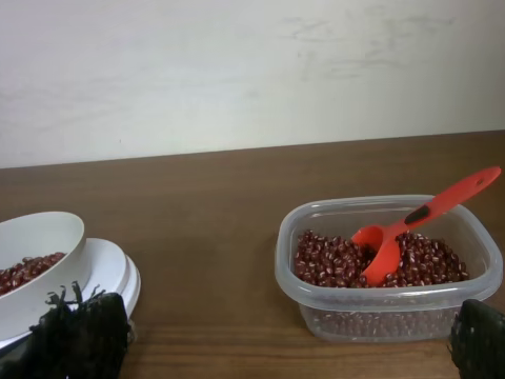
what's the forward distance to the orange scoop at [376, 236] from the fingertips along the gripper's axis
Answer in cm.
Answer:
18.5 cm.
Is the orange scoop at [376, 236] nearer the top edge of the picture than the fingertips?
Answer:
Yes.
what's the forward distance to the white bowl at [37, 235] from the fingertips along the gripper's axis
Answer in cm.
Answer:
20.2 cm.
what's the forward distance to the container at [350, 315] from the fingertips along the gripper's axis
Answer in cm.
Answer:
11.0 cm.
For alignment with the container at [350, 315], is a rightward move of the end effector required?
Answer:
Yes.
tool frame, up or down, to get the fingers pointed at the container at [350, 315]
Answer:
Down.
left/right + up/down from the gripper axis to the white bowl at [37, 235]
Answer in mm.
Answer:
247 mm to the left, 103 mm down.
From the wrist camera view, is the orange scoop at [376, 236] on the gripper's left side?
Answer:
No.
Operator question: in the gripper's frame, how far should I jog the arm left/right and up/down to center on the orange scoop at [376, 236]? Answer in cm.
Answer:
7.0 cm to the right, 9.2 cm down.
